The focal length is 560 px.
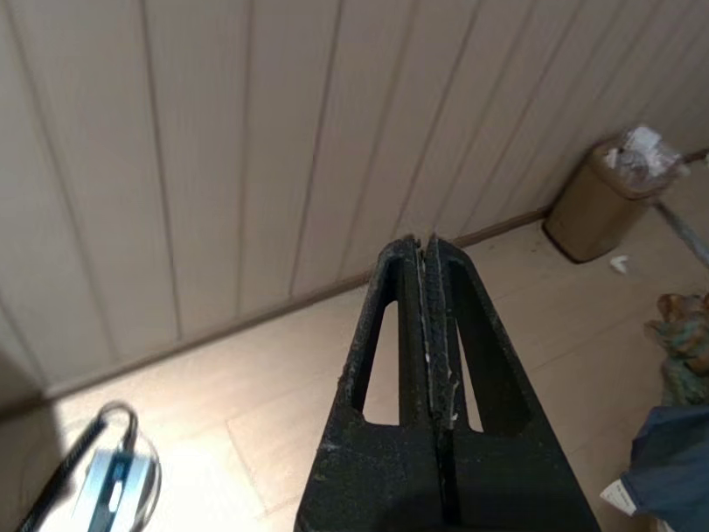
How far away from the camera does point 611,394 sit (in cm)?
126.3

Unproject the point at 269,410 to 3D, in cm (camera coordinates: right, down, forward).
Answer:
(-16.7, 28.2, 110.6)

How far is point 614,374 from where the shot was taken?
129.0 cm

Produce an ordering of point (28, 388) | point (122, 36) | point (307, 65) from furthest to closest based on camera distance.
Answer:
point (28, 388) → point (307, 65) → point (122, 36)

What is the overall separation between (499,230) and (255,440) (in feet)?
2.323

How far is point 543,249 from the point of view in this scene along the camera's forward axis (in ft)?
4.679

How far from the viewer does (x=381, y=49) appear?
0.711 m

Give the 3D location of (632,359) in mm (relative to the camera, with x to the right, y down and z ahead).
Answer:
(660, 221, 1319)

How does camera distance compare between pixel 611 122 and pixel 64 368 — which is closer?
pixel 64 368

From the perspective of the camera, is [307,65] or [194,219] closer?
[307,65]

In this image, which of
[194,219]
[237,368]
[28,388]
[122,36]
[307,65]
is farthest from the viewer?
[237,368]

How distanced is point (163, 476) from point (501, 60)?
35.23 inches

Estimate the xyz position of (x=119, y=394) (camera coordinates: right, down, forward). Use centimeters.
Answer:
(-43.7, 23.7, 105.4)

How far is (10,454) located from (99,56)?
743mm

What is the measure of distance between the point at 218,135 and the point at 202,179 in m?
0.072

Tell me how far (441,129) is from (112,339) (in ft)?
2.064

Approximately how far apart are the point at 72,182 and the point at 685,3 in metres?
1.003

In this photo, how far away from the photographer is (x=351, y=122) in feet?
2.583

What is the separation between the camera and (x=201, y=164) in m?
0.726

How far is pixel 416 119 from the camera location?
0.844 meters

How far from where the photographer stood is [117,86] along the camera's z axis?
0.596 meters

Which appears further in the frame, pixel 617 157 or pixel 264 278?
pixel 617 157

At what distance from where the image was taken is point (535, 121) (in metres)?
1.011
